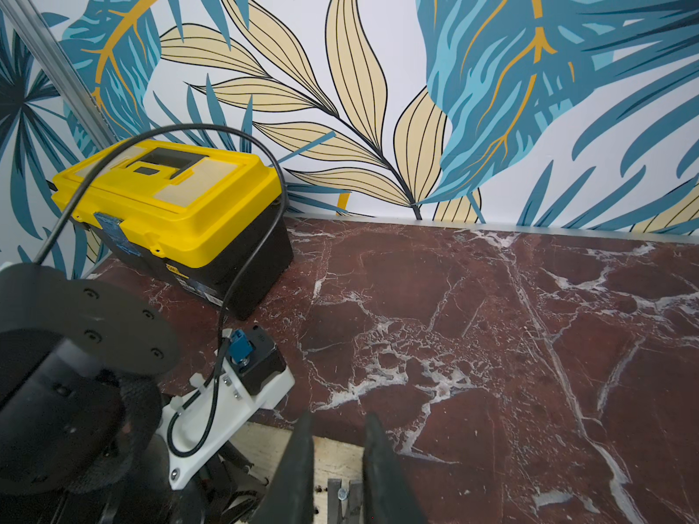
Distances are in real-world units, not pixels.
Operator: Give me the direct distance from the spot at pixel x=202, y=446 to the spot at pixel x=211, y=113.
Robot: The 3D distance between the spot at pixel x=202, y=446 and the spot at pixel x=211, y=113 comes to 53.2cm.
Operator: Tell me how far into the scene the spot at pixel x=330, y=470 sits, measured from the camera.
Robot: The camera sees the spot at pixel x=330, y=470 at a depth of 7.0cm.
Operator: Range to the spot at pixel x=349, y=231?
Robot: Measured from the camera, the spot at pixel x=349, y=231 is 54.2cm away.
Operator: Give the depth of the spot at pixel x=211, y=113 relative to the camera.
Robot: The camera sees the spot at pixel x=211, y=113 at a depth of 53.0cm.
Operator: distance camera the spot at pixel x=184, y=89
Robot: The depth at the spot at pixel x=184, y=89 is 51.1cm.
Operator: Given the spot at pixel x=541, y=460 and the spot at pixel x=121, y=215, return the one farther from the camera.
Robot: In terms of distance to the camera, between the spot at pixel x=541, y=460 and the spot at pixel x=121, y=215 the larger belongs to the spot at pixel x=121, y=215.
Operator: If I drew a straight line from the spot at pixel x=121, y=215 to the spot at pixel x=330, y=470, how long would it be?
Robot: The vector from the spot at pixel x=121, y=215 to the spot at pixel x=330, y=470 has a length of 43.1cm.
